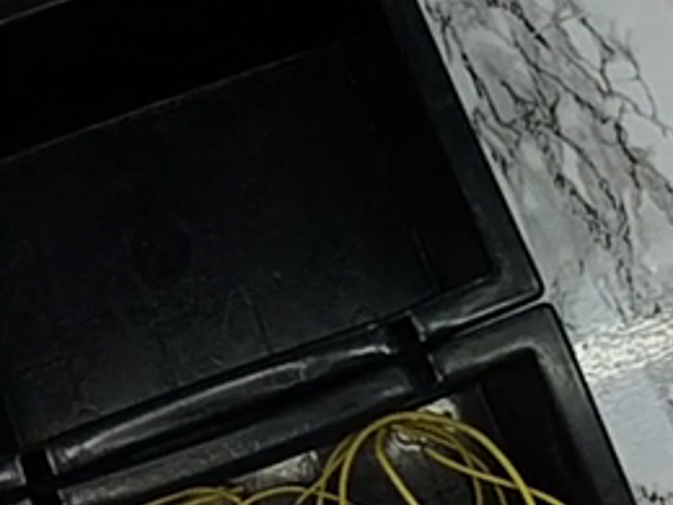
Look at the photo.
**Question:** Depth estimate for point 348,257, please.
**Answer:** 27.9 centimeters

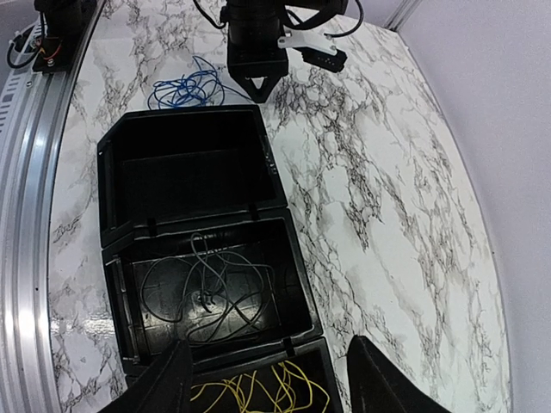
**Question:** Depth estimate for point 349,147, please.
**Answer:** 43.2 centimeters

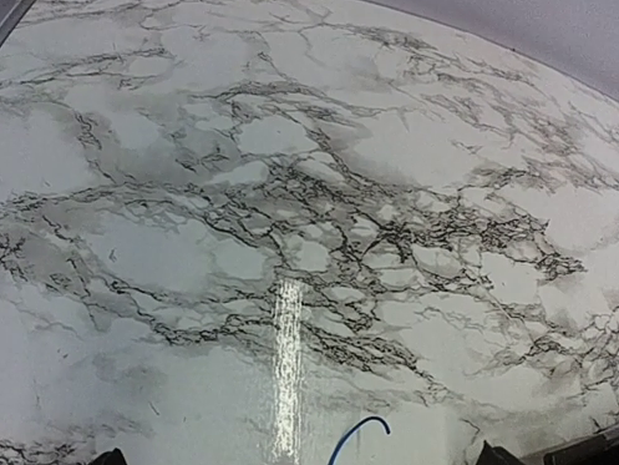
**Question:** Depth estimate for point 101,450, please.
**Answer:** 17.7 centimeters

